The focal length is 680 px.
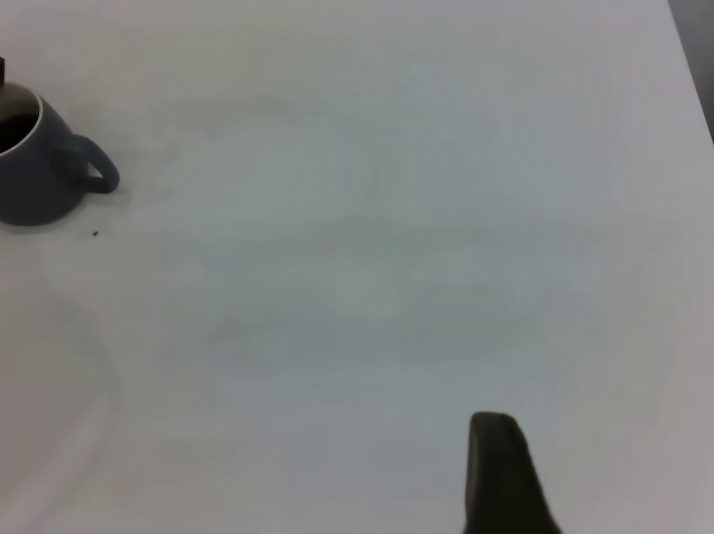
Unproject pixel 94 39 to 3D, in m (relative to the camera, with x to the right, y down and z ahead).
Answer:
(-0.266, -0.231, 0.699)

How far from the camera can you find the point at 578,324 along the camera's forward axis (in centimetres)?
52.3

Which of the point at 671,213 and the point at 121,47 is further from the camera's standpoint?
the point at 121,47

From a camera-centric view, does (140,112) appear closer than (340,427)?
No

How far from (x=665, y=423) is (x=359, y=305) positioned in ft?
0.768

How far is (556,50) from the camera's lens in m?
0.675

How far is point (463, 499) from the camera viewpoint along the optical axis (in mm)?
456

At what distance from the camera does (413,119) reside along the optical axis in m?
0.633

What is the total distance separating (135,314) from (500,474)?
1.562 ft

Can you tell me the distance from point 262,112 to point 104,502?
36.3 centimetres

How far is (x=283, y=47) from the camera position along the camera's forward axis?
2.252ft

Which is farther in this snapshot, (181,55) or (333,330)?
(181,55)

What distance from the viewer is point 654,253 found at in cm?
55.4

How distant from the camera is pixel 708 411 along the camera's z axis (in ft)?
1.595

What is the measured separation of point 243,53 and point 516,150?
286mm

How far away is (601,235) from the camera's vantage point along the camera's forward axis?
563 mm

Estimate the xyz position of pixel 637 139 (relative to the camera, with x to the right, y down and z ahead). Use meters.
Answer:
(0.249, -0.114, 0.615)

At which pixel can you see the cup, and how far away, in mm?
(33, 179), 529 mm
